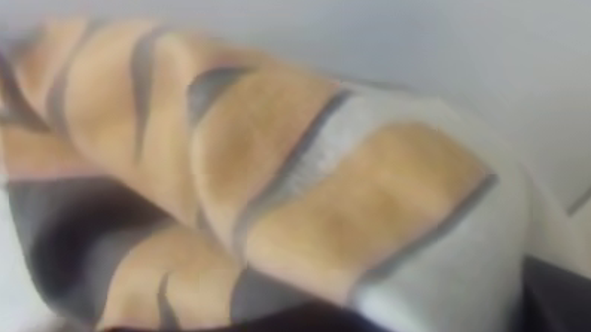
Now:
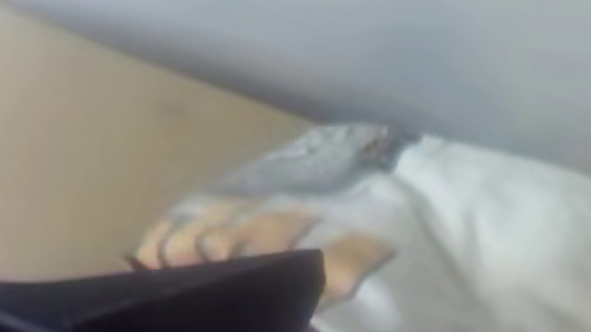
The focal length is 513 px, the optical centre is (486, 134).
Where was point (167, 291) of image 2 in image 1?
on the gripper
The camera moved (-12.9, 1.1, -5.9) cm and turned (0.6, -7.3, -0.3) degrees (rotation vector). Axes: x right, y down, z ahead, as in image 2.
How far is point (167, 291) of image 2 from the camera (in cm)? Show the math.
Match in image 1: it moves with the camera, so can't triangulate
Estimated depth: about 5.3 cm
